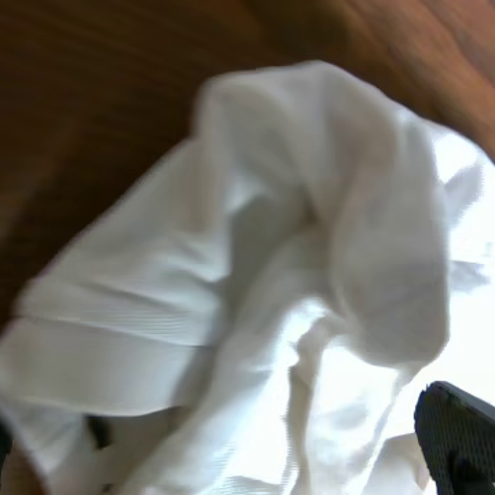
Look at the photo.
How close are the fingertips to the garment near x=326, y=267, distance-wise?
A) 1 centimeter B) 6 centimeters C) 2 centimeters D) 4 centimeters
D)
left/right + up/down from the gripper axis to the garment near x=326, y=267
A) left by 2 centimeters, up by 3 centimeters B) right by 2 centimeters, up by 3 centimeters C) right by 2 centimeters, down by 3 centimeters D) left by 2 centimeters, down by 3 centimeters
B)
